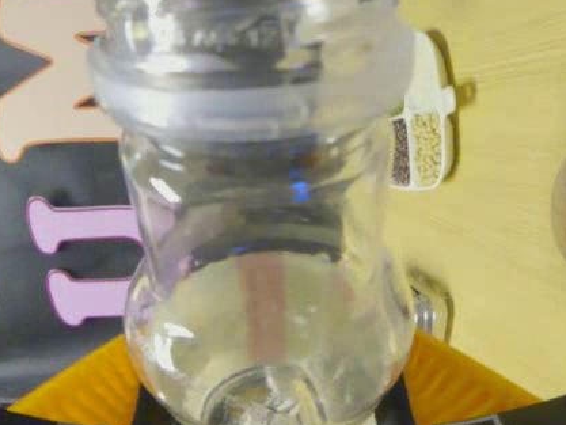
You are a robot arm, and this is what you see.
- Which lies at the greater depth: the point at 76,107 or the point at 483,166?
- the point at 76,107
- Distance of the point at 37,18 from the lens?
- about 634 millimetres
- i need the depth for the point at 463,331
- about 344 millimetres
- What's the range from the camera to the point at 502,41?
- about 255 millimetres
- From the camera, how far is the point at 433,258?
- about 388 millimetres
